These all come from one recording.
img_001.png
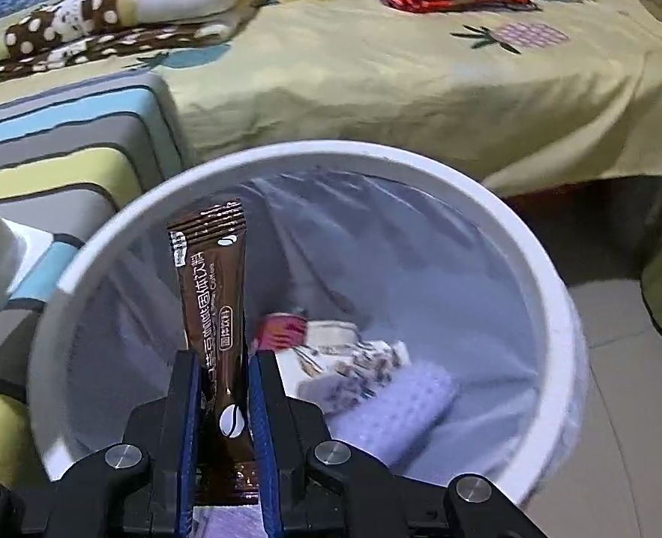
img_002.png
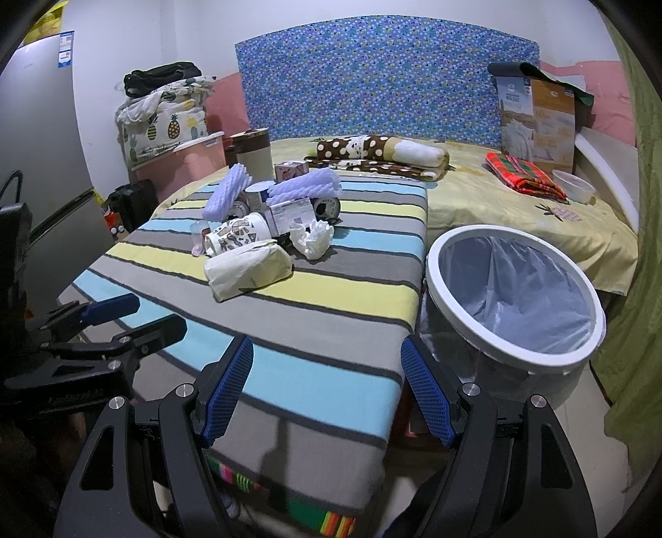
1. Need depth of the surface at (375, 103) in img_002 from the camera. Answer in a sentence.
It's roughly 47.9 inches from the lens.
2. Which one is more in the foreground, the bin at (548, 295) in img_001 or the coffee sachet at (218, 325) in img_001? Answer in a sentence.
That's the coffee sachet.
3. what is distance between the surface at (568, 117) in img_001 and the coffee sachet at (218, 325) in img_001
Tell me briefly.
Looks like 23.3 inches.
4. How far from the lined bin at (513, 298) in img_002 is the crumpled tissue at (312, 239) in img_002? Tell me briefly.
Around 12.8 inches.
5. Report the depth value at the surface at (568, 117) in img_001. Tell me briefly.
21.3 inches.
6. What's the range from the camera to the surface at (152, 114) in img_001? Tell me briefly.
14.6 inches.
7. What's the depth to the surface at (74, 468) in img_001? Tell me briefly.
Approximately 2.6 inches.
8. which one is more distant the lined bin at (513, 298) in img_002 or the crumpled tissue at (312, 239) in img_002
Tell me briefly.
The lined bin, I'd say.
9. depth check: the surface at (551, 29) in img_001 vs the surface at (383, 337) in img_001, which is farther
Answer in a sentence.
The surface at (551, 29) in img_001 lies farther out.
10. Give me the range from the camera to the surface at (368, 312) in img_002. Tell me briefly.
Roughly 8.7 inches.
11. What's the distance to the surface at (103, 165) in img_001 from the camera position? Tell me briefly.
Close to 11.5 inches.
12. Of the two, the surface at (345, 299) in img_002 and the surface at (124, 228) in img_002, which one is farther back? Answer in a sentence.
That's the surface at (124, 228) in img_002.
